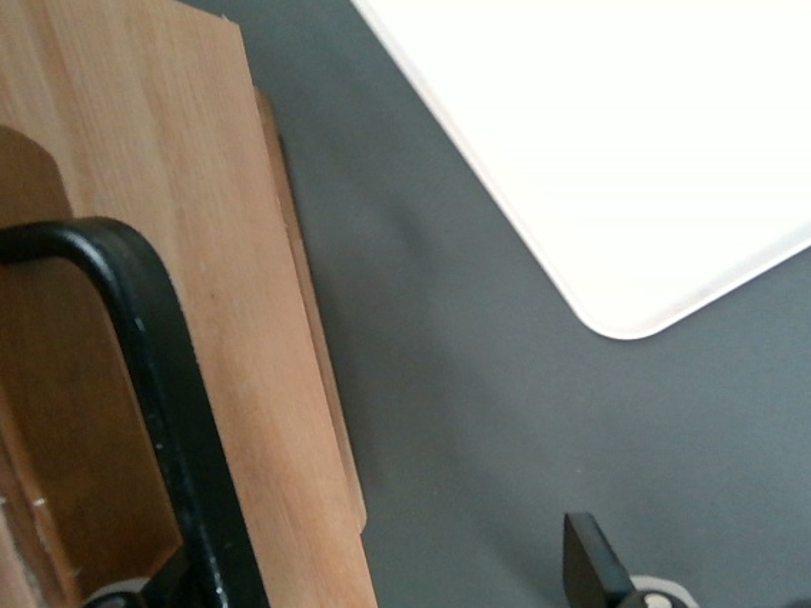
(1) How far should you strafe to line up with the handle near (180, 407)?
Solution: 40 mm left.
